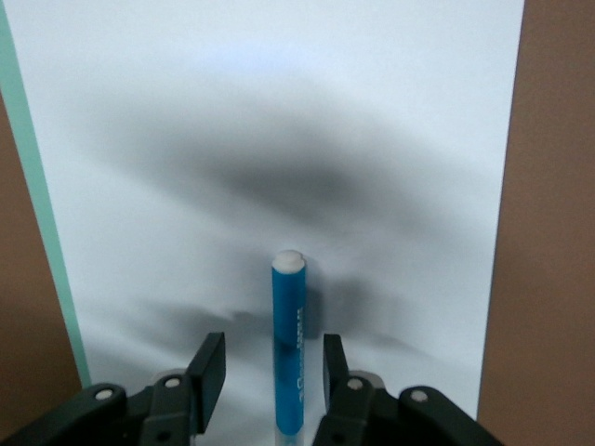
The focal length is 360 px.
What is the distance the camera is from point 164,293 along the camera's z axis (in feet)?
0.599

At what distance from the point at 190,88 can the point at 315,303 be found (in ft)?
0.381

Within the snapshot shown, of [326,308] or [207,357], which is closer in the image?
[207,357]

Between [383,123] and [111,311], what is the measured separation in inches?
6.50

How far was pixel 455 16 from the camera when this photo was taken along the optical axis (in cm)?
14.4

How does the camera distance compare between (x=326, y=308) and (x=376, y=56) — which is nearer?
(x=376, y=56)

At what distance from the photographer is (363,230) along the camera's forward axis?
17.0cm

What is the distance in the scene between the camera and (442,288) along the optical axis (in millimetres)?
177

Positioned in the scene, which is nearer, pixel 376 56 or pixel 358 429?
pixel 358 429

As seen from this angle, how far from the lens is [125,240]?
175 mm

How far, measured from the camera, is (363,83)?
0.152 metres

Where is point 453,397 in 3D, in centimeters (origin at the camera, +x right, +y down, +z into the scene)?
(8.3, 9.4, 19.4)

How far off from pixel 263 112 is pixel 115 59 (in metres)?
0.067

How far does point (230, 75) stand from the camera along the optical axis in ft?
0.501

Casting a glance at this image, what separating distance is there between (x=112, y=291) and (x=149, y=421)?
0.358 ft

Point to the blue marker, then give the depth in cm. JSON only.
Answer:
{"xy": [289, 347], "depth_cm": 17.6}

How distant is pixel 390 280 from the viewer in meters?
0.176

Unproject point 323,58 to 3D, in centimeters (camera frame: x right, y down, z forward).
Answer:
(1.0, -7.0, 15.0)
